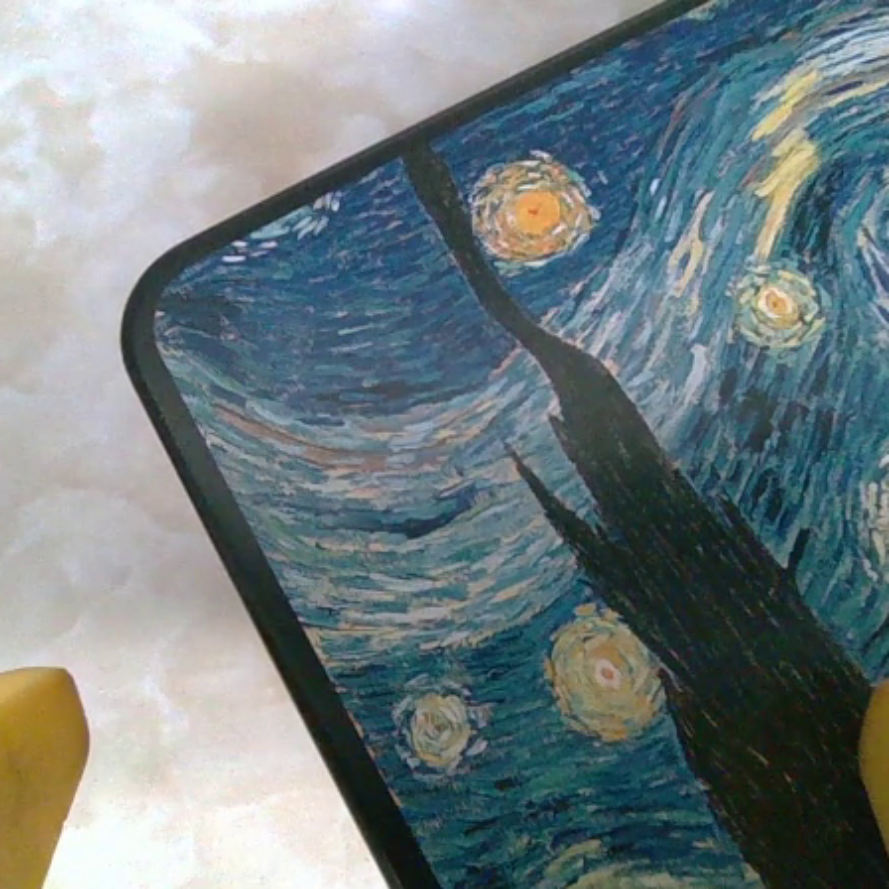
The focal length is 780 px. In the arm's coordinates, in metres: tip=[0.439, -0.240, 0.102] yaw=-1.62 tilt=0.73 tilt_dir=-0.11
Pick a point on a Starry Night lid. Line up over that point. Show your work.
Starry Night lid: at (739, 445)
Spot straight below the gripper: (473, 715)
Error right in the image ≈ 0.034 m
Error up in the image ≈ 0.033 m
Image right, in the arm's axes = (cos(yaw), sin(yaw)) = (cos(-1.62), sin(-1.62)) = (-0.049, -0.999)
Image up, in the arm's axes = (-sin(yaw), cos(yaw)) = (0.999, -0.049)
Move = error right × image right + error up × image up = 0.034 × (-0.049, -0.999) + 0.033 × (0.999, -0.049) = (0.031, -0.036) m
New position = tip + move = (0.439, -0.240) + (0.031, -0.036) = (0.470, -0.276) m
Length of the move = √(0.031² + (-0.036)²) = 0.048 m
Already lined up (within 0.02 m)? 0.048 ≥ 0.02, so no
